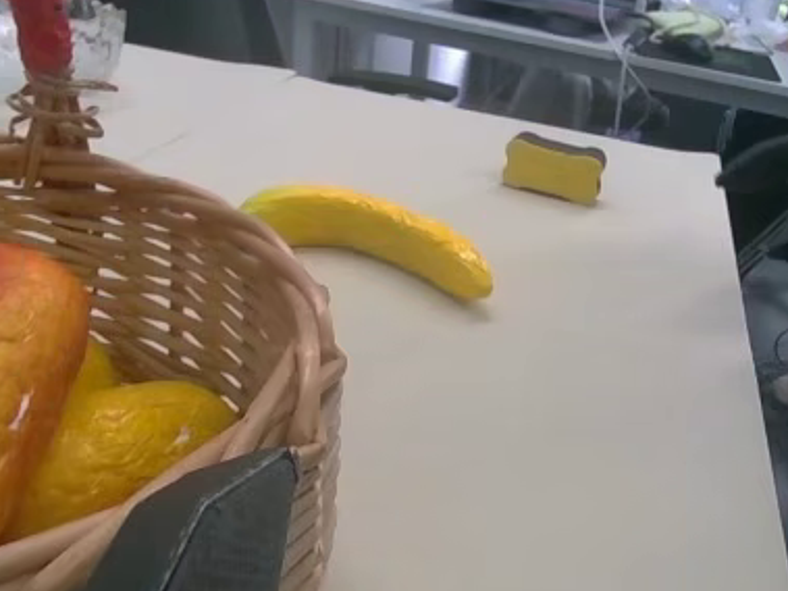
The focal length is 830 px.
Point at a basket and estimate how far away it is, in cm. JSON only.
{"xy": [202, 296], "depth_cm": 24.2}
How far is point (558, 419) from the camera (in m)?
0.356
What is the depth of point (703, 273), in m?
0.517
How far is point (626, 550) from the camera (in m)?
0.293
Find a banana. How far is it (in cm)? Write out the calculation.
Location: (308, 213)
Edges: (254, 195), (490, 271)
Size in the image = √((490 − 254)² + (271 − 195)²) = 248 px
Physical size ≈ 13.1 cm
Distance from the camera = focal length × physical size / size in the image = 830 × 13.1 / 248 = 43.8 cm
